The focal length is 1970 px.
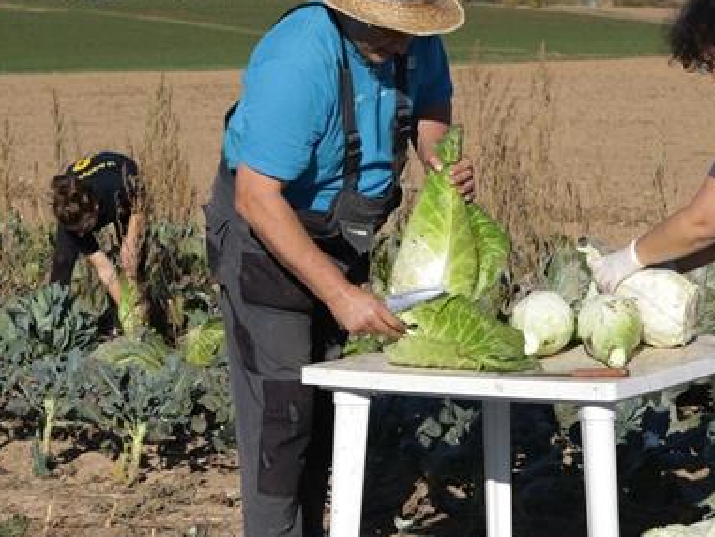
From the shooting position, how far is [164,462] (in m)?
6.93

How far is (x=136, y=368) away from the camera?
6.89m

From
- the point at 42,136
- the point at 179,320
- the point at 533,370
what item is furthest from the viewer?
the point at 42,136

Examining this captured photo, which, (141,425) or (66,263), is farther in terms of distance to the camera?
(66,263)

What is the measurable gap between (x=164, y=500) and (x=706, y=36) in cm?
275

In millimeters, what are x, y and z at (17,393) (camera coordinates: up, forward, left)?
(-461, 7233, 1253)

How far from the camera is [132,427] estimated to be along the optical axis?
6.79 m

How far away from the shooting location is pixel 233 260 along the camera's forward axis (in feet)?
16.3

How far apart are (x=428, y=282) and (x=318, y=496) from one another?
2.49ft

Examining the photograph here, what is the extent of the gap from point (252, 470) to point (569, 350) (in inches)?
34.1

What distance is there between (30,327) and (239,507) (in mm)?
1465

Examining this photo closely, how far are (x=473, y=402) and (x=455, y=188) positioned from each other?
5.23ft

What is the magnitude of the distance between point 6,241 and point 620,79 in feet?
93.3

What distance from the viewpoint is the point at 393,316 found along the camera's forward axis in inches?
182

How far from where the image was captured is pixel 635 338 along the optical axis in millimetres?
4654

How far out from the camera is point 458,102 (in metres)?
19.9

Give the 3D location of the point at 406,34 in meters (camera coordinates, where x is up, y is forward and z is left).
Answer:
(0.57, 4.80, -0.12)

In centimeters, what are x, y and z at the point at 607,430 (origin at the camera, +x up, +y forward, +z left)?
(-36, 439, -55)

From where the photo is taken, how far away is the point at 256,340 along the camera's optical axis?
4.98 metres

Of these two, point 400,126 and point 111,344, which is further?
point 111,344

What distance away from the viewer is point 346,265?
16.8 feet

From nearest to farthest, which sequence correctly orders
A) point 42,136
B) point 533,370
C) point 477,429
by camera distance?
point 533,370 → point 477,429 → point 42,136

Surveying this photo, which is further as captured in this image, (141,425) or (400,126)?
(141,425)
